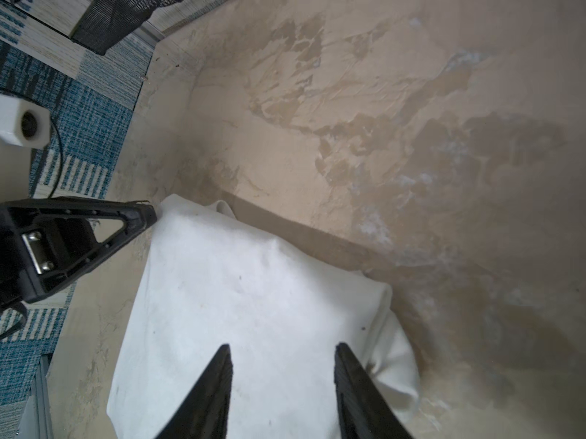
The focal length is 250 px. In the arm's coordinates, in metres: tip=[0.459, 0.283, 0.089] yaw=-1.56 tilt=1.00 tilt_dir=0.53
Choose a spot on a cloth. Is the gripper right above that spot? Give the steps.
Cloth: pixel (231, 287)
Where the gripper would land: (351, 342)
Offset right in the picture ≈ -0.082 m
Offset up in the picture ≈ 0.033 m
Picture right, in the arm's axes = (cos(yaw), sin(yaw)) = (cos(-1.56), sin(-1.56)) = (0.011, -1.000)
Picture up, in the arm's axes = (-sin(yaw), cos(yaw)) = (1.000, 0.011)
Move = offset right * picture right + offset up * picture up = -0.082 * (0.011, -1.000) + 0.033 * (1.000, 0.011) = (0.032, 0.082) m
Goal = tip + move = (0.459, 0.283) + (0.032, 0.082) = (0.491, 0.365) m
Distance to move = sqrt(0.032^2 + 0.082^2) = 0.088 m
Lined up (within 0.02 m)? 0.088 >= 0.02, so no
